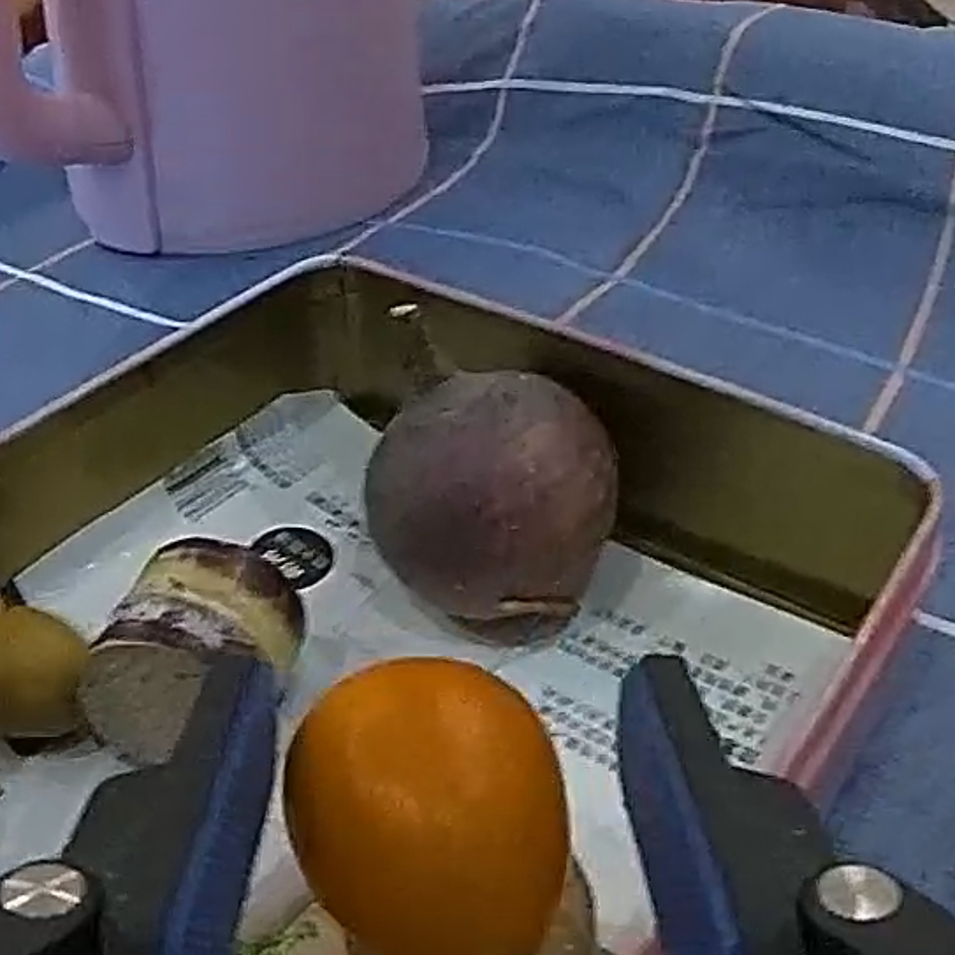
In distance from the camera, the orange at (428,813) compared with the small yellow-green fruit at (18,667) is closer.
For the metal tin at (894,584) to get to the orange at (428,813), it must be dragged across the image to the left.
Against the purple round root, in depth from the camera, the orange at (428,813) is closer.
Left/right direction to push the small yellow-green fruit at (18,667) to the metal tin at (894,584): right.
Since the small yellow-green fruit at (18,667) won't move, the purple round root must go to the left in the image to meet it.
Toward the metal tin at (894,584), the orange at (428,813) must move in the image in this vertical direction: up.
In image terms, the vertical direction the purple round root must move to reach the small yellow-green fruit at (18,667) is down.
